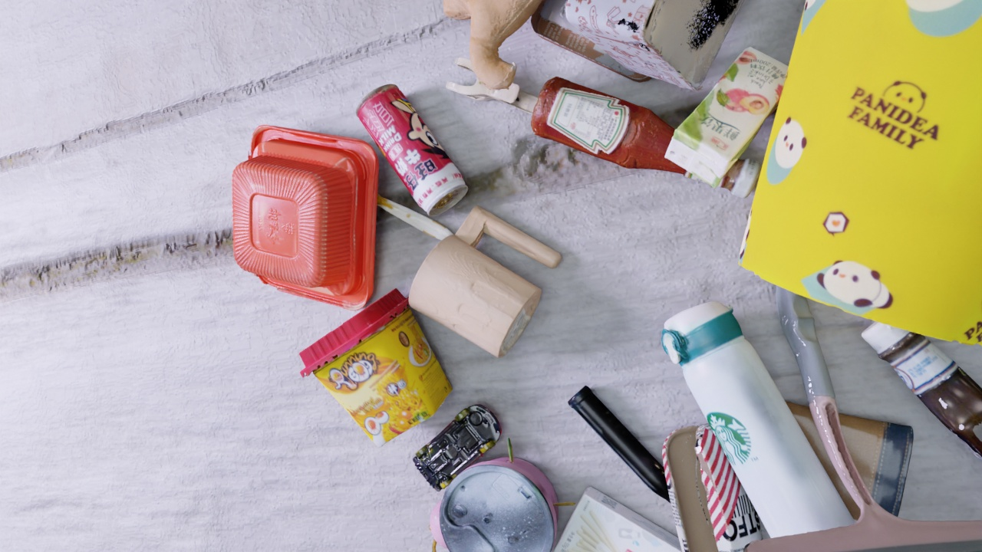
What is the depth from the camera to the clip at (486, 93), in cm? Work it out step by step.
Opposite edges: (456, 63), (537, 100)
Real size parallel to the image plane ≈ 8.8 cm
Size in pixels = √((537 − 456)² + (100 − 63)²) = 89 px
Focal length ≈ 700 px
Distance from the camera = focal length × real size ÷ size in pixels = 700 × 8.8 ÷ 89 = 69.2 cm
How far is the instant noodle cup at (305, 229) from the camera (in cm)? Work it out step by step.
Opposite edges: (305, 130), (305, 297)
Real size parallel to the image plane ≈ 17.6 cm
Size in pixels = 297 − 130 = 167 px
Distance from the camera = focal length × real size ÷ size in pixels = 700 × 17.6 ÷ 167 = 73.8 cm
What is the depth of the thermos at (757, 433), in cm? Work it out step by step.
Opposite edges: (687, 308), (814, 531)
Real size parallel to the image plane ≈ 21.6 cm
Size in pixels = √((814 − 687)² + (531 − 308)²) = 257 px
Distance from the camera = focal length × real size ÷ size in pixels = 700 × 21.6 ÷ 257 = 58.8 cm
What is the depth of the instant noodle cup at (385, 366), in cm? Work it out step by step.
Opposite edges: (301, 375), (408, 302)
Real size parallel to the image plane ≈ 13.2 cm
Size in pixels = √((408 − 301)² + (375 − 302)²) = 130 px
Distance from the camera = focal length × real size ÷ size in pixels = 700 × 13.2 ÷ 130 = 71.1 cm
